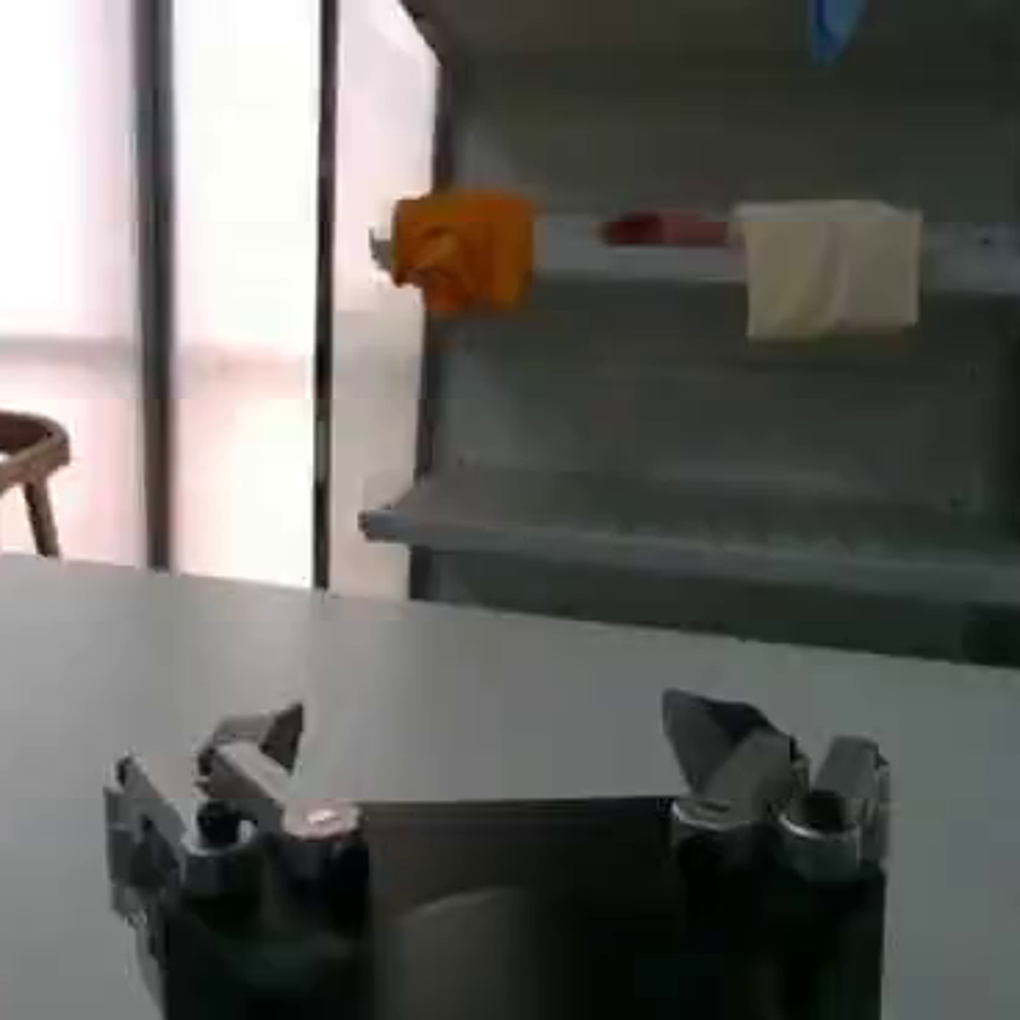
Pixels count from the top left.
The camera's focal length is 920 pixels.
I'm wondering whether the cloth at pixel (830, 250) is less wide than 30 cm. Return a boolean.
True
